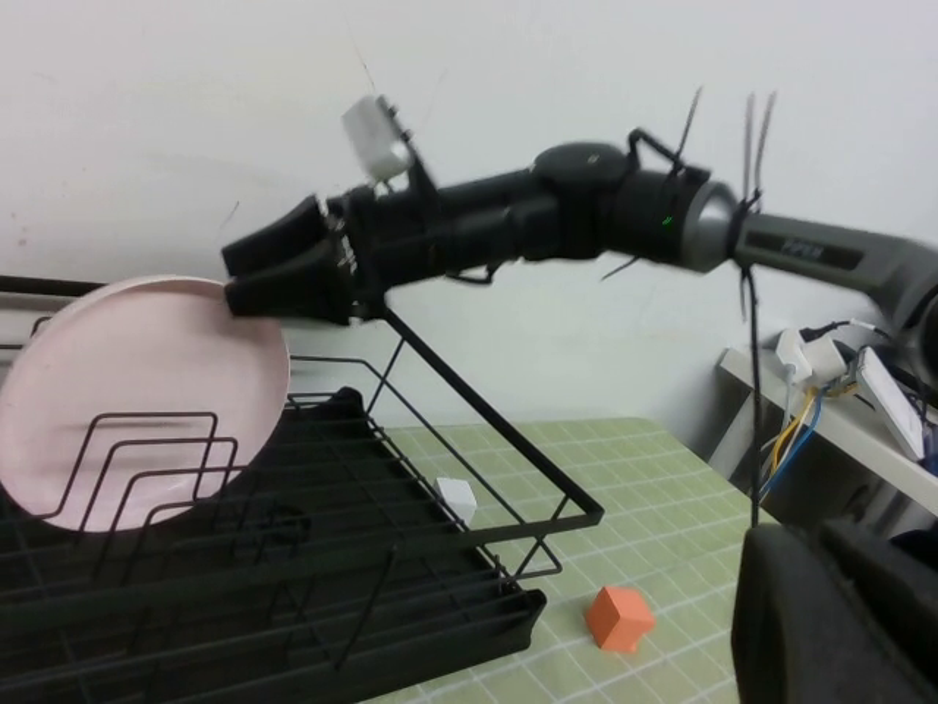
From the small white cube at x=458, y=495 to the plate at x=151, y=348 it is thirty-three centimetres.
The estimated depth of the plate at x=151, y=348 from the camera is fifty-six centimetres.
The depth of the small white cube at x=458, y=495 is seventy-nine centimetres.
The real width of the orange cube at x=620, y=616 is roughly five centimetres.
